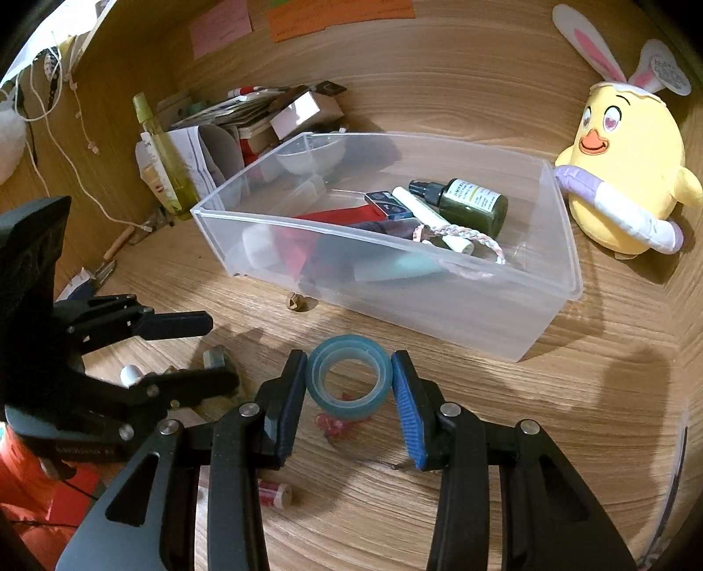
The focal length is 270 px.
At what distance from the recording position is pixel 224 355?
156mm

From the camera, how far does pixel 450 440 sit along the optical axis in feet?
0.218

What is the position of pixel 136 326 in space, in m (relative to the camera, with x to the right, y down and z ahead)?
(-0.139, 0.023, 0.140)

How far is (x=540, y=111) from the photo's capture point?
0.682 ft

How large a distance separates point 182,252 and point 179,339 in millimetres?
144

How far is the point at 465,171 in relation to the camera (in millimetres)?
218

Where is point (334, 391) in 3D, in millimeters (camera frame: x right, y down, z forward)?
(-7, 59, 156)

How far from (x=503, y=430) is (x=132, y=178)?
590 millimetres

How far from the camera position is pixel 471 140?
286 millimetres

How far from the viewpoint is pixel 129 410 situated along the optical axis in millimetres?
82

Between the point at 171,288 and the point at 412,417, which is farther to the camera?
the point at 171,288

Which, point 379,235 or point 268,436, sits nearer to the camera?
point 268,436

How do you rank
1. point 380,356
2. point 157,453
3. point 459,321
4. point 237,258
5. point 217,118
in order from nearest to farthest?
point 157,453 < point 380,356 < point 459,321 < point 237,258 < point 217,118

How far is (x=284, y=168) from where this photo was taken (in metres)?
0.258

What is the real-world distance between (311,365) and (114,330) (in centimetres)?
13.8

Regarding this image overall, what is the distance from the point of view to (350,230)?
13.0 cm

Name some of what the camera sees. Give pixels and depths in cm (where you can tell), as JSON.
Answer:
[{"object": "green dropper bottle", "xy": [472, 207], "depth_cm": 19.3}, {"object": "teal tape roll", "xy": [349, 379], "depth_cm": 15.9}, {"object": "yellow bottle", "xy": [165, 163], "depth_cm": 28.9}, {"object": "small red-capped vial", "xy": [275, 492], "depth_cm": 10.6}, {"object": "clear plastic bin", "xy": [549, 316]}, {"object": "yellow bunny-eared plush", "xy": [624, 171]}]

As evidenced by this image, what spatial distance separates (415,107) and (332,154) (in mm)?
137
